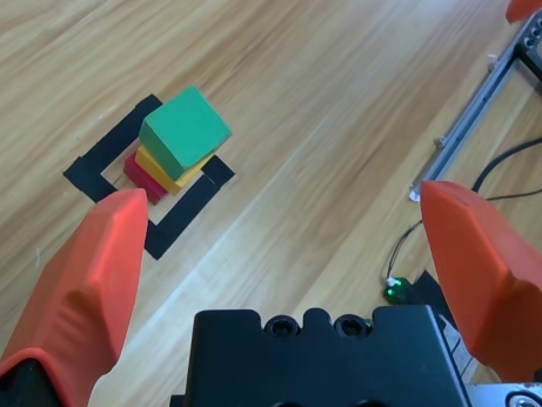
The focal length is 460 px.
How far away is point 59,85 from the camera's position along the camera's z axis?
372 millimetres

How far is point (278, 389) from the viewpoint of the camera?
0.068m

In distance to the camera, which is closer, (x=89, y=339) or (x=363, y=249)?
(x=89, y=339)

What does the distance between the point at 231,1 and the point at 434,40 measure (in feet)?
0.790

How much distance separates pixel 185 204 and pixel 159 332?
106mm

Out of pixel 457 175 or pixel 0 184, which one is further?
pixel 457 175

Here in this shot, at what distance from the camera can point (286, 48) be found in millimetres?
453

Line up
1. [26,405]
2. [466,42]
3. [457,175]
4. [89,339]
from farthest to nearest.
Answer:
[466,42], [457,175], [89,339], [26,405]

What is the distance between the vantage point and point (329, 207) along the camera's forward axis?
0.442m

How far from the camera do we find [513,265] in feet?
0.313

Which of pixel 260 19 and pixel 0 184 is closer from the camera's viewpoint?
pixel 0 184

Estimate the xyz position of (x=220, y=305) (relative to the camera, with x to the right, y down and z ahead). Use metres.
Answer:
(-0.043, 0.085, 0.392)

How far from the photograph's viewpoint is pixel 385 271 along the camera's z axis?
452 mm

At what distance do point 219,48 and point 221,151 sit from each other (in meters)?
0.100

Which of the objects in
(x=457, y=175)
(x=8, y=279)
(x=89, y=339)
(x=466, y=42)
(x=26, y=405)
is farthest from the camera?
(x=466, y=42)

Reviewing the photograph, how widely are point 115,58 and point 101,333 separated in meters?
0.346

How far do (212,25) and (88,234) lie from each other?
0.369m

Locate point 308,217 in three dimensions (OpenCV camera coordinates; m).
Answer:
(0.035, 0.012, 0.433)

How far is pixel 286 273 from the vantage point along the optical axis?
1.366 feet

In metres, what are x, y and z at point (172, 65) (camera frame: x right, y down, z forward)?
(-0.089, -0.125, 0.409)

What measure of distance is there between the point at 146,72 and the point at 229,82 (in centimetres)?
7.6

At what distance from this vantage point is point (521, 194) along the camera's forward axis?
52.5 cm

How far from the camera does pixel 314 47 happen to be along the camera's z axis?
1.524ft
